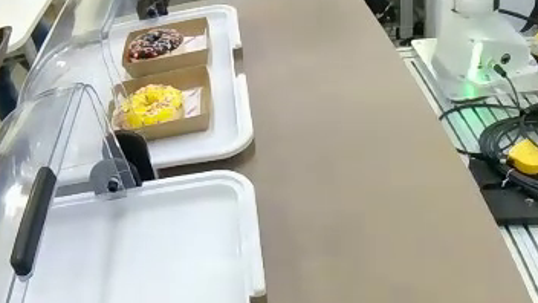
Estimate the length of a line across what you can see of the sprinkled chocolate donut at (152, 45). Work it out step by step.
Physical span ≈ 8.7 cm
Edge pixels: (128, 49), (180, 37)
Span in pixels = sqrt((180 - 128)^2 + (49 - 37)^2) = 53 px
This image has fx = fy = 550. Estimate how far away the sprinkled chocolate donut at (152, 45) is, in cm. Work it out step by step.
Distance from the camera = focal length * physical span / span in pixels = 550 * 8.7 / 53 = 90.3 cm
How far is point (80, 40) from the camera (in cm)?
58.4
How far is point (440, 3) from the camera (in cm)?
91.0
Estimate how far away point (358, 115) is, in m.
0.703
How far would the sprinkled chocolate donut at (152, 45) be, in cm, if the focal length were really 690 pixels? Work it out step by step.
Distance from the camera = focal length * physical span / span in pixels = 690 * 8.7 / 53 = 113.3 cm
